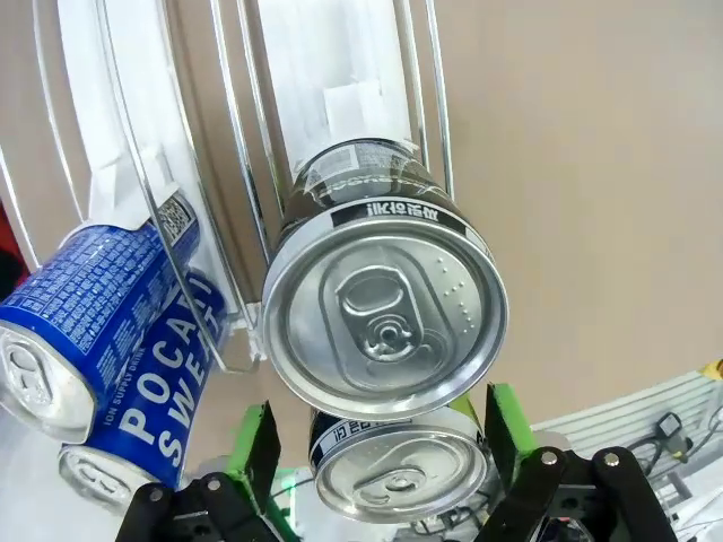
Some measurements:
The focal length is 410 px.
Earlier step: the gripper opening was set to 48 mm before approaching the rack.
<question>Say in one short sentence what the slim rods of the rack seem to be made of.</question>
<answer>They seem to be made of shiny metal wire.</answer>
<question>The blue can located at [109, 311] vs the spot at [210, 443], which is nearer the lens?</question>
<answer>blue can located at [109, 311]</answer>
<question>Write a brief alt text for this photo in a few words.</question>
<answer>Robot gripper near drink cans in wire racks</answer>
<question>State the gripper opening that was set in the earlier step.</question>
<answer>48 mm</answer>
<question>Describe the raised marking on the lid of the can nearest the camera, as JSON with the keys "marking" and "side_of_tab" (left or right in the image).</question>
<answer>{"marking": "small raised dots", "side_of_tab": "right"}</answer>
